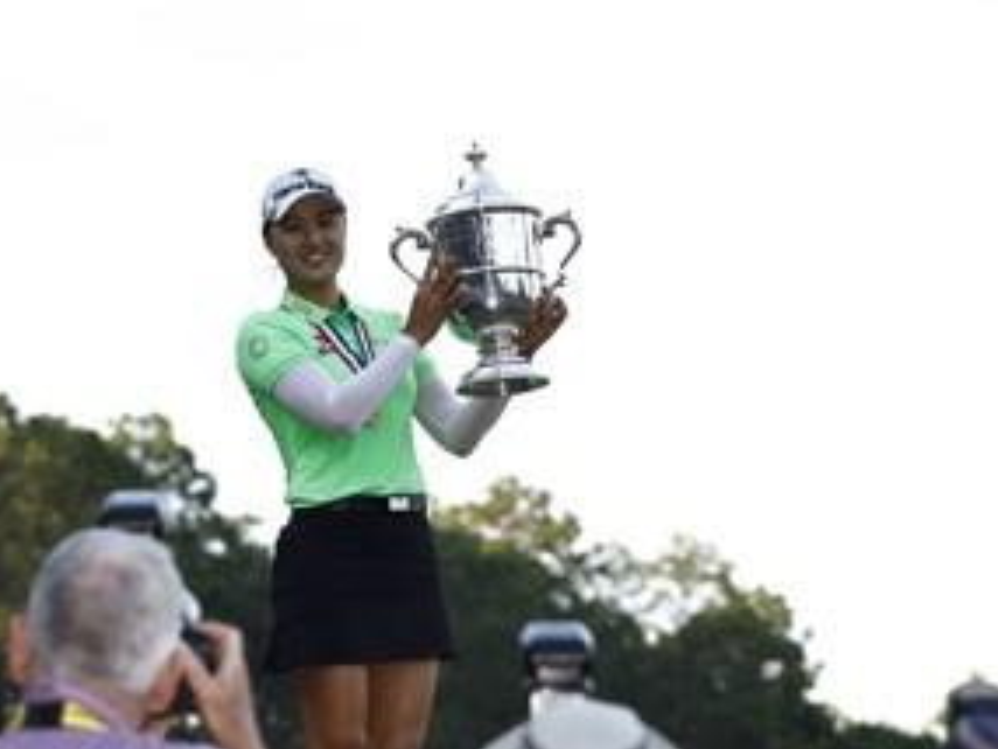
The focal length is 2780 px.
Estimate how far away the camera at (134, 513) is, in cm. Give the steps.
Edges: (101, 502), (179, 518)
Real size ≈ 13.3 cm
Size in the image = √((179 − 101)² + (518 − 502)²) = 80 px
Distance = focal length × real size ÷ size in the image = 2780 × 13.3 ÷ 80 = 462.2 cm
